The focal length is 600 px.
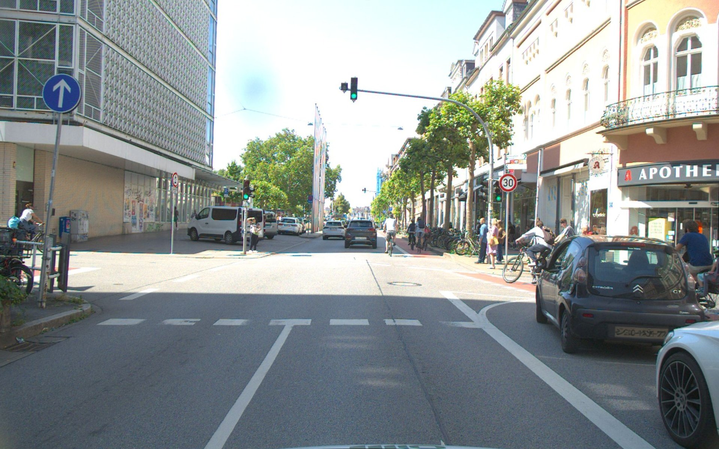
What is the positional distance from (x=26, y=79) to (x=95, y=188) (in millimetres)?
6369

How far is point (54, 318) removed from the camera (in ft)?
28.5

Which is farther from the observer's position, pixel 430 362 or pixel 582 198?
pixel 582 198

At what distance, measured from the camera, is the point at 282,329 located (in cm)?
867

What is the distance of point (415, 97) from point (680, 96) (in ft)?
31.4

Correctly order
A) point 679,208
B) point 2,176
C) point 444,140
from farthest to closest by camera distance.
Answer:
point 444,140 > point 679,208 > point 2,176

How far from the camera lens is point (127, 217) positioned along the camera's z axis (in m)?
36.1

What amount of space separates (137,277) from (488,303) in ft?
29.1

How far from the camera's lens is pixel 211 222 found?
108ft

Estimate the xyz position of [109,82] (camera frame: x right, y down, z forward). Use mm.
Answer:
(-12932, -6685, 30581)

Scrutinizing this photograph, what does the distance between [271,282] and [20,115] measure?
18.9 metres

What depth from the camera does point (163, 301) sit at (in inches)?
446

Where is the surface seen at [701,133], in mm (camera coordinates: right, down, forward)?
(11420, -2828, 20508)

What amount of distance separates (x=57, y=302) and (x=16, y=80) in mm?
20821

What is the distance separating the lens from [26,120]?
88.1 feet

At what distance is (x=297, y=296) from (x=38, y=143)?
17.0 metres

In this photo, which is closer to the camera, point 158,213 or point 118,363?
point 118,363

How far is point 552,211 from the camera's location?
32.6m

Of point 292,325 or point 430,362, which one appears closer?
point 430,362

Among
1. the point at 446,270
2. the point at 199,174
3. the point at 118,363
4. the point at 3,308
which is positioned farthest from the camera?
the point at 199,174

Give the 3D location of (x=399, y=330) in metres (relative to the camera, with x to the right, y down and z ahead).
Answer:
(0.49, 1.49, 8.61)

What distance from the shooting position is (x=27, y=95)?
2695cm

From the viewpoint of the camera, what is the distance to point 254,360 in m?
6.87
